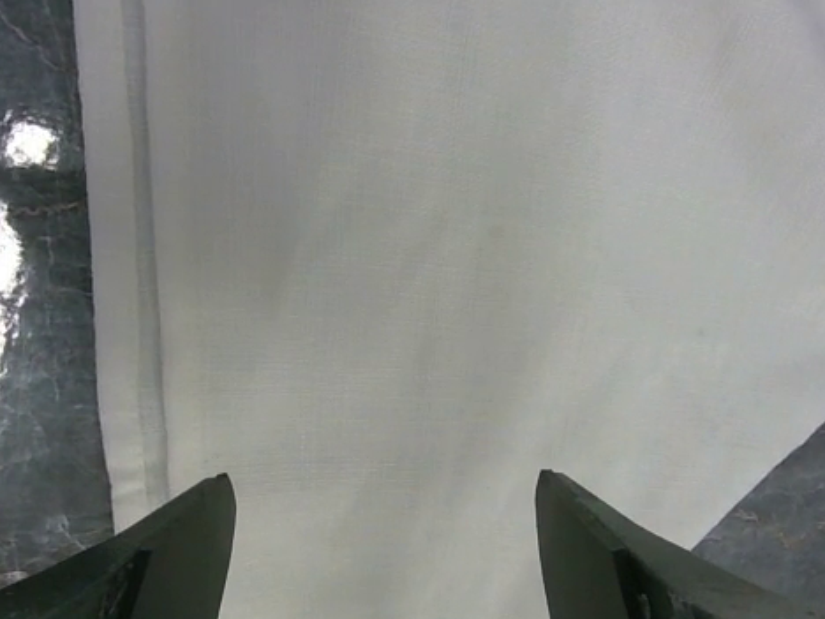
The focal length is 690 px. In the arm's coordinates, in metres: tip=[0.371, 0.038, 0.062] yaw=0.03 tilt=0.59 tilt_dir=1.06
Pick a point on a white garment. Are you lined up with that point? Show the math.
White garment: at (441, 238)
Where the gripper would land: (323, 405)
Error right in the image ~ 0.034 m
Error up in the image ~ 0.045 m
Image right, in the arm's axes = (cos(yaw), sin(yaw)) = (cos(0.03), sin(0.03)) = (1.000, 0.030)
Image up, in the arm's axes = (-sin(yaw), cos(yaw)) = (-0.030, 1.000)
Move = error right * image right + error up * image up = 0.034 * (1.000, 0.030) + 0.045 * (-0.030, 1.000) = (0.033, 0.046) m
Target = tip + move = (0.371, 0.038) + (0.033, 0.046) = (0.404, 0.084) m
Length of the move = sqrt(0.033**2 + 0.046**2) = 0.057 m
Lined up (within 0.02 m)? 0.057 >= 0.02, so no
